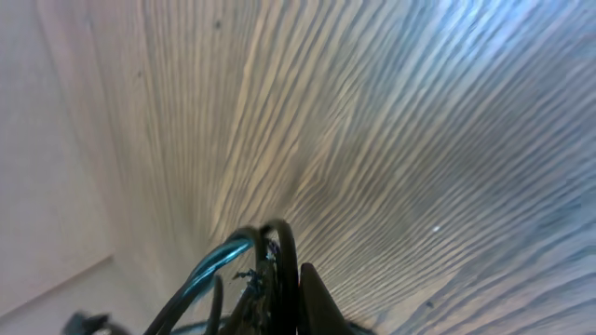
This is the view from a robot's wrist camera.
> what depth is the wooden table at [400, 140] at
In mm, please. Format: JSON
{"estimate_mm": 143}
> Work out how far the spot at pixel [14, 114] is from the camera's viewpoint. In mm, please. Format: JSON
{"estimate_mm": 472}
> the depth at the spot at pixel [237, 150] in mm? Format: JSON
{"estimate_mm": 234}
